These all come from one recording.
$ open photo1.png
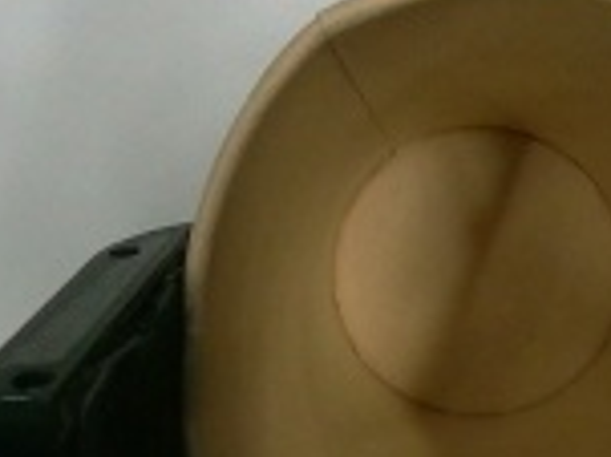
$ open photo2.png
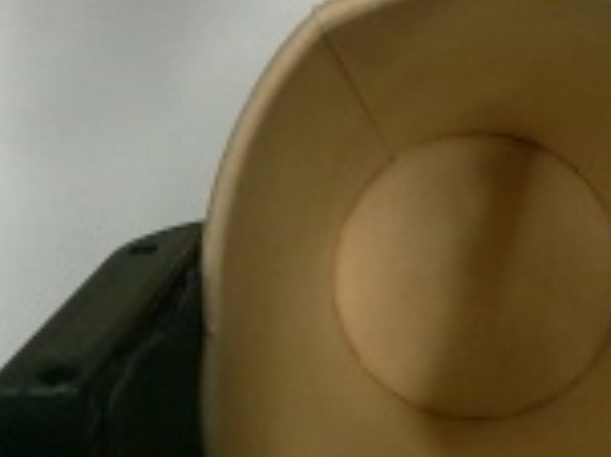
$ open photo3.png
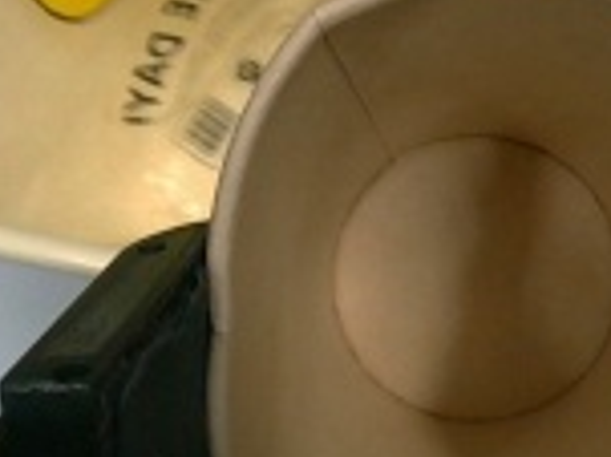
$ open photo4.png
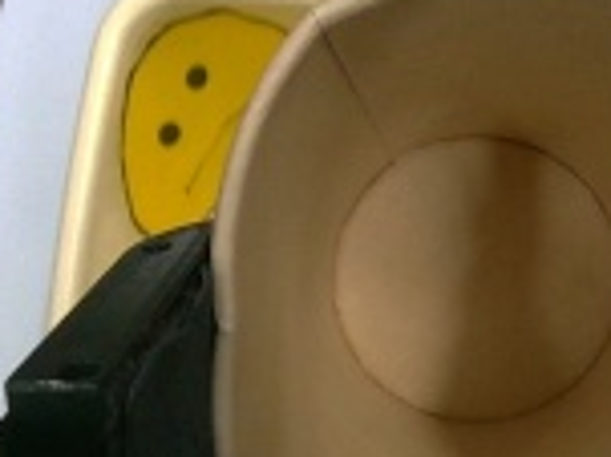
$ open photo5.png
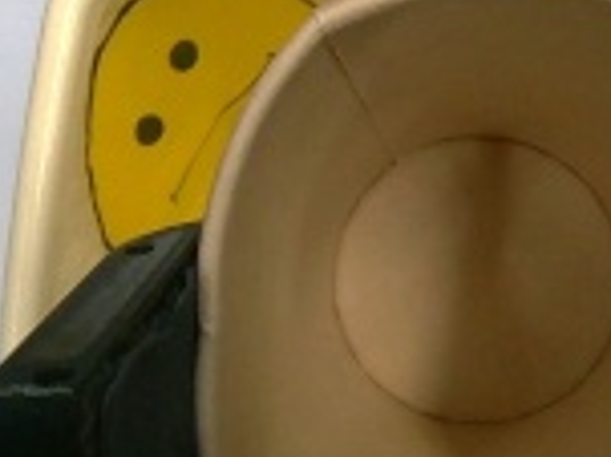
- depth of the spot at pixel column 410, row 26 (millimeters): 95
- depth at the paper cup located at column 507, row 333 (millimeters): 155
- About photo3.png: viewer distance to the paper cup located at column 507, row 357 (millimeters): 157
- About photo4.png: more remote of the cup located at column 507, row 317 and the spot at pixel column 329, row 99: cup located at column 507, row 317
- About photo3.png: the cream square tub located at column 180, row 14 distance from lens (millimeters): 337
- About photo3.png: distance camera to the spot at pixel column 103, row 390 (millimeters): 70
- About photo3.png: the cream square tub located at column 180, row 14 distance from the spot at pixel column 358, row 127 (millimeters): 232
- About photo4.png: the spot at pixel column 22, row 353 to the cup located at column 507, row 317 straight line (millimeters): 318
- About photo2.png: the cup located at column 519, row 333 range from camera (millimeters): 157
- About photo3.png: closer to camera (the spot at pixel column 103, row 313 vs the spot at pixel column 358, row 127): spot at pixel column 103, row 313
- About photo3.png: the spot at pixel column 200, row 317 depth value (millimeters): 88
